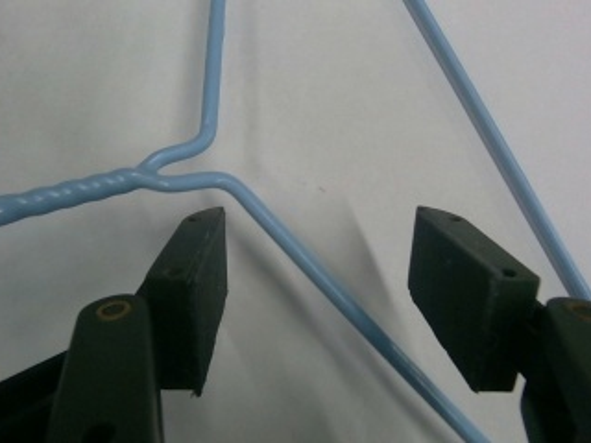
Range to point (569, 189) in m?

0.147 m

Along the viewing direction, how far away is point (482, 96) in m?

0.151 m

Point (161, 285) and point (318, 198): which one is nearer to the camera?

point (161, 285)

Between point (418, 50) and point (187, 375), what's closest to the camera?

point (187, 375)

Is the gap between the camera and point (325, 21) smaller than 0.08 m? Write 1 for yes and 0 for no.

0

Find the real distance, not the image one, between point (569, 189) and point (418, 50). I need it in m.

0.075 m

What is the direct line distance between point (187, 375) and point (325, 21) in m?

0.128 m

